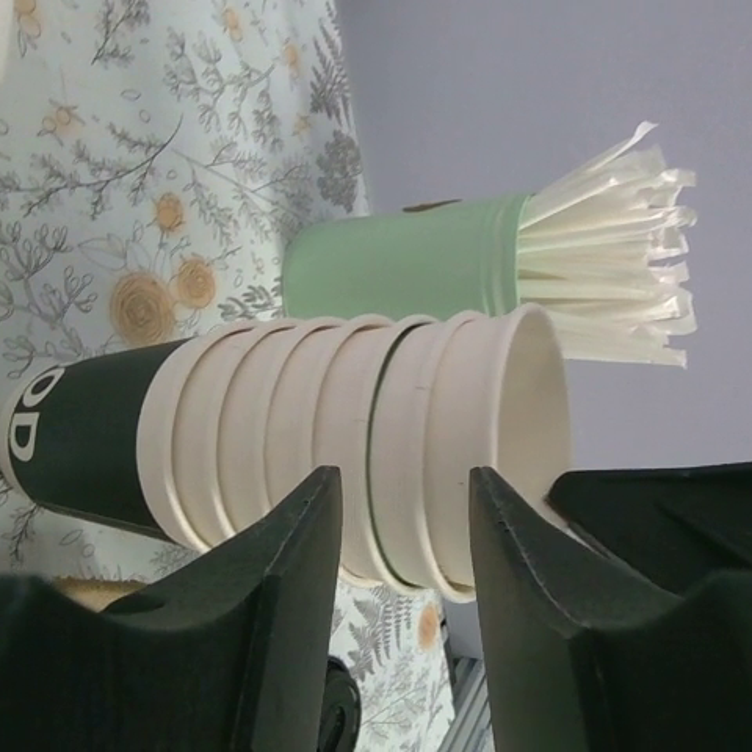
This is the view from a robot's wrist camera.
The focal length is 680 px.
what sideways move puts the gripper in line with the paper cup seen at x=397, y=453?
left by 3 mm
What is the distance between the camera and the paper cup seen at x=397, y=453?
174 mm
